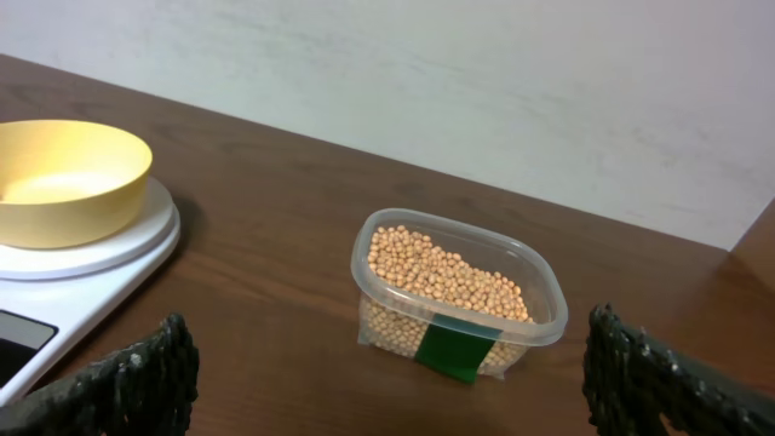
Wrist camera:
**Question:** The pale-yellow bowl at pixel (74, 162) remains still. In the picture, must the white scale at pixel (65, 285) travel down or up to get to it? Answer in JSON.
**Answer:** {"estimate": "up"}

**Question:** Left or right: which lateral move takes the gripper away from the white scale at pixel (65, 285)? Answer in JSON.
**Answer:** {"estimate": "right"}

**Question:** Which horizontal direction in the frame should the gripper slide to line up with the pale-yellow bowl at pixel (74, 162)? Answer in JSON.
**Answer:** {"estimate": "left"}

